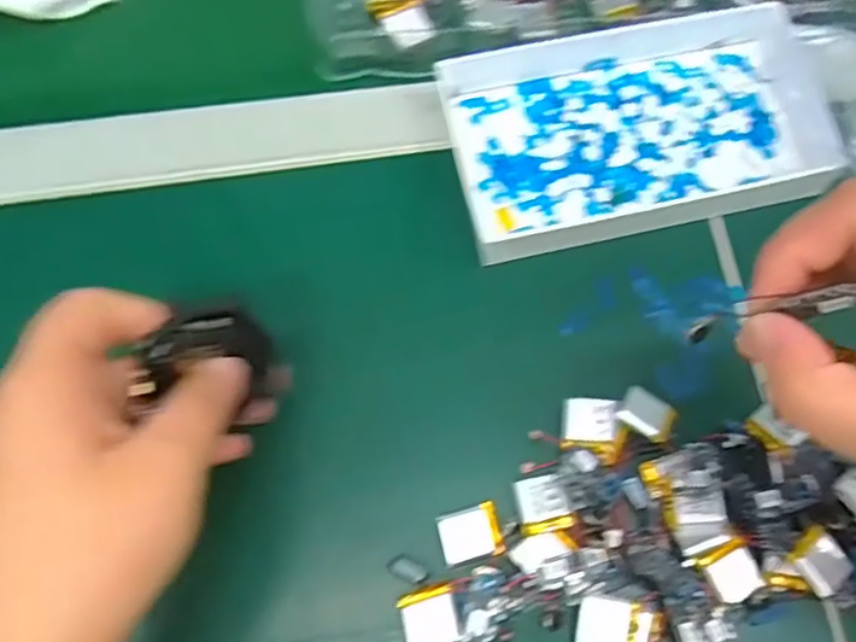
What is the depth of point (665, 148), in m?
0.33
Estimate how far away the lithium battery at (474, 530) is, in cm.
28.8
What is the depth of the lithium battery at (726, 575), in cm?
28.5
